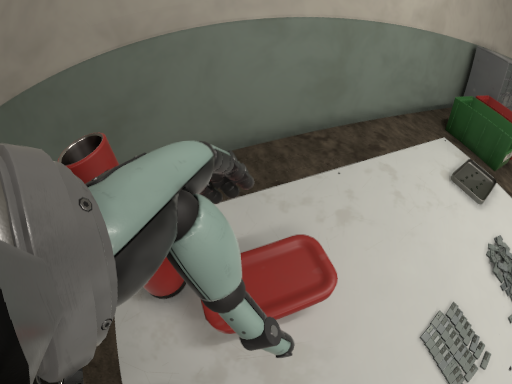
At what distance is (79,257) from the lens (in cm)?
3.9

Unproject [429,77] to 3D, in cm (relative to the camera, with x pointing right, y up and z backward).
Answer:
(61.2, 40.4, -65.0)

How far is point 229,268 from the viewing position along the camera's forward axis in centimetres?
9.7

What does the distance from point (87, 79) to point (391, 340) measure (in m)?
0.687

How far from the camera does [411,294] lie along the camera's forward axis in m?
0.307

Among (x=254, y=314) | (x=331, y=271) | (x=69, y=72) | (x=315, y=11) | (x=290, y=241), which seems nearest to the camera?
(x=254, y=314)

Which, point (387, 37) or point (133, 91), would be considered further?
point (387, 37)

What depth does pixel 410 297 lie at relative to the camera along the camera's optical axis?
0.997 feet

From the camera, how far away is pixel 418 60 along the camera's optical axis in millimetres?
589

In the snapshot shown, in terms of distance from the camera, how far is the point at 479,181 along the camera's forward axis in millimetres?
457

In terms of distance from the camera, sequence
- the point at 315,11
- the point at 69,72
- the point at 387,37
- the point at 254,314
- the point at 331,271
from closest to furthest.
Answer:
the point at 254,314, the point at 331,271, the point at 69,72, the point at 315,11, the point at 387,37

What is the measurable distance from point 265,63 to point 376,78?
1.141 feet

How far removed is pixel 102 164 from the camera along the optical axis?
0.184 m

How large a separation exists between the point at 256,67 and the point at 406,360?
1.960 feet

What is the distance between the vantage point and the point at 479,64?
0.601m

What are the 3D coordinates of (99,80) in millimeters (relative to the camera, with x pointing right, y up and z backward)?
(-310, 221, -384)

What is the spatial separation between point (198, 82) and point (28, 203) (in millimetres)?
500

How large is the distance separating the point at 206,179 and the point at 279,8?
1.573 ft

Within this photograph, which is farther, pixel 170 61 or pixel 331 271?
pixel 170 61

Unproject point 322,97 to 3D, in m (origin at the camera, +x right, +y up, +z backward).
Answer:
(0.173, 0.246, -0.592)

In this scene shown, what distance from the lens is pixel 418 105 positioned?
72.6 centimetres

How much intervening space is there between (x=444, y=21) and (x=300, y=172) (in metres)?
0.748

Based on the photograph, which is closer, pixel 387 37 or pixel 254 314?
pixel 254 314
